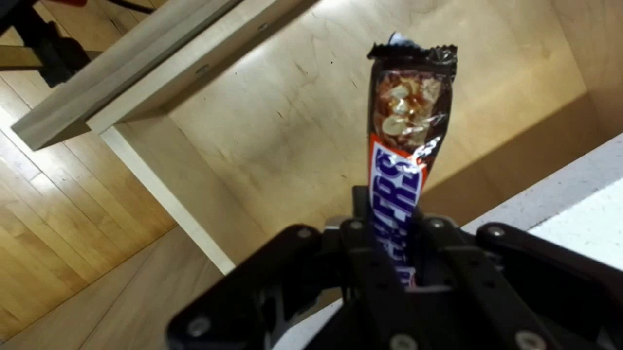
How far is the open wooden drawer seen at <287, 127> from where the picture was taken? It's about 343 mm away.
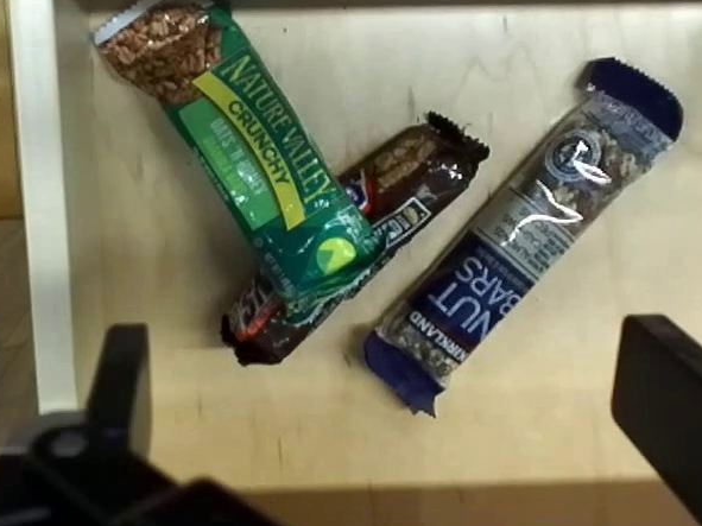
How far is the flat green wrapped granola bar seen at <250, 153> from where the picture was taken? It's about 303 mm away.
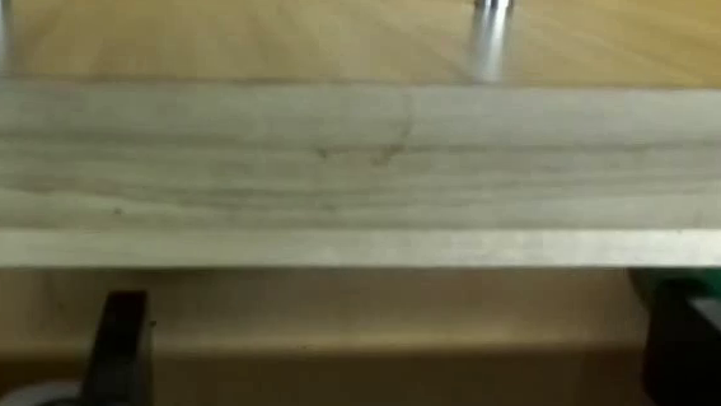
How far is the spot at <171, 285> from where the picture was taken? It's about 235 mm away.
